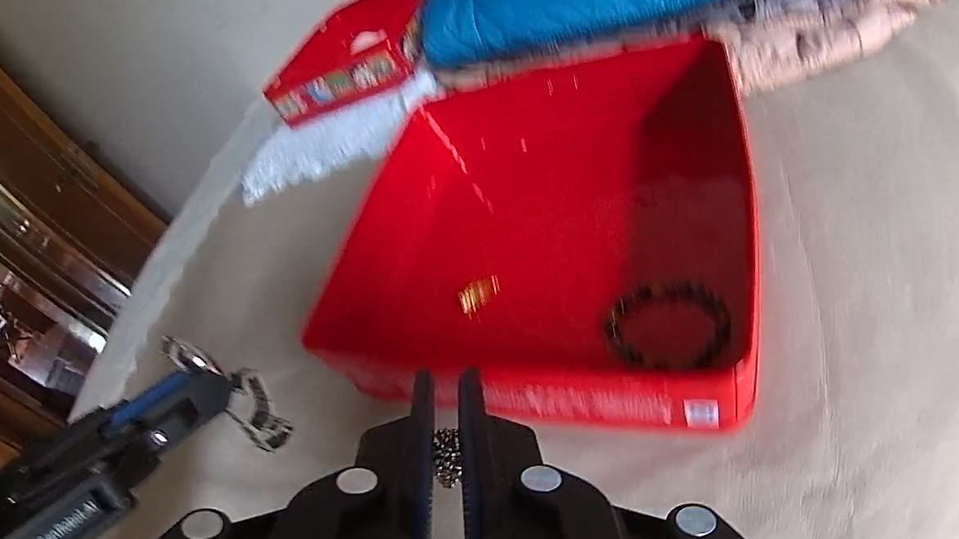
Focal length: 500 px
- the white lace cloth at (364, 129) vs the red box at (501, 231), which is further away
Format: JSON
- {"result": "white lace cloth"}
